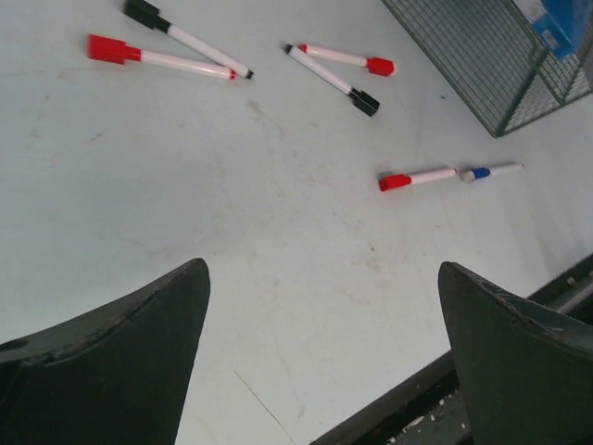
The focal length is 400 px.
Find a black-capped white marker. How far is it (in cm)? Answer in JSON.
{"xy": [360, 97], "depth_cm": 38.4}
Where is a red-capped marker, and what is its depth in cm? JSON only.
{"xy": [107, 50], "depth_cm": 27.8}
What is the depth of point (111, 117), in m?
0.280
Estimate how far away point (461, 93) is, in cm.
47.7
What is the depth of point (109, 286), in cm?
25.7
